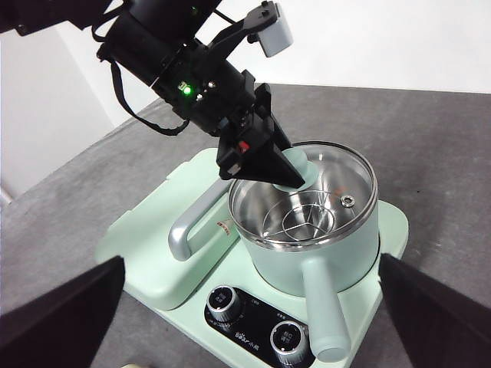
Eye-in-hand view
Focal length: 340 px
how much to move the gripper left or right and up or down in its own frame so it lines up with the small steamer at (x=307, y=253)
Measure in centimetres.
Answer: 5.0cm right; 10.3cm down
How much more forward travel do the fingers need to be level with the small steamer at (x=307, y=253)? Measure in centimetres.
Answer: 16.7cm
